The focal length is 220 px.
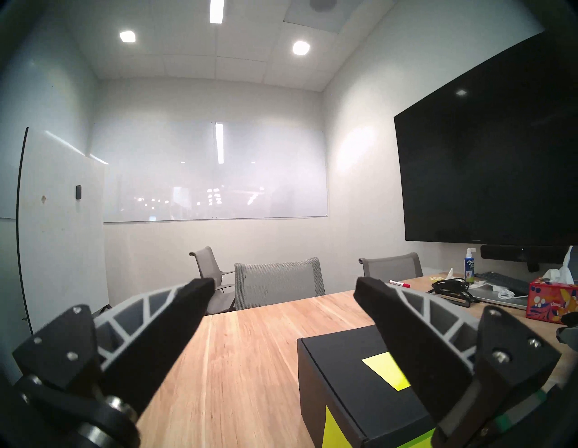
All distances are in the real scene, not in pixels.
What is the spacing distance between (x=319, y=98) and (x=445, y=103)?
2.245 metres

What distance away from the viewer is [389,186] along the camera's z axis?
6.244 ft

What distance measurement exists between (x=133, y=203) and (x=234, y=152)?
1.342m

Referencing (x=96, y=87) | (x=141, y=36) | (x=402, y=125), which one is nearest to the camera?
(x=402, y=125)

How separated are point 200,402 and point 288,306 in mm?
575

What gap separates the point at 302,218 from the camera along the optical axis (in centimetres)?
291.4

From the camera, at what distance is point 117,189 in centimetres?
230.1

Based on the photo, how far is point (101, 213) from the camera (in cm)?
209.4

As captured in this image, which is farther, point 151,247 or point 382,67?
point 151,247

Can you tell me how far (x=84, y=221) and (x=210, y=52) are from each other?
7.178 ft

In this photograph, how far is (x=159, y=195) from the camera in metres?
2.444

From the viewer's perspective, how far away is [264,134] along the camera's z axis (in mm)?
2821

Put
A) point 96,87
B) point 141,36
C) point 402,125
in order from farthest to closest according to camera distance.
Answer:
point 96,87 > point 141,36 > point 402,125

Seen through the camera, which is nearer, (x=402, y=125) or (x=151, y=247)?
(x=402, y=125)

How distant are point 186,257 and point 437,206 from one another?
8.234 feet

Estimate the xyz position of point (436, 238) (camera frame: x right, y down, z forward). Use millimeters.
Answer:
(935, 100, 1296)

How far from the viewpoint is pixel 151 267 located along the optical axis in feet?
7.884

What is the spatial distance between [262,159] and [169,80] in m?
1.576

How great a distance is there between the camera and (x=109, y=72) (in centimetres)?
212.8

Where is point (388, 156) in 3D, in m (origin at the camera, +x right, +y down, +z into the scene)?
(0.897, -0.587, 1.881)

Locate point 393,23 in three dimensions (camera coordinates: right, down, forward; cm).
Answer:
(95.2, -179.1, 161.1)

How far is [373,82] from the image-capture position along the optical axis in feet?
6.570
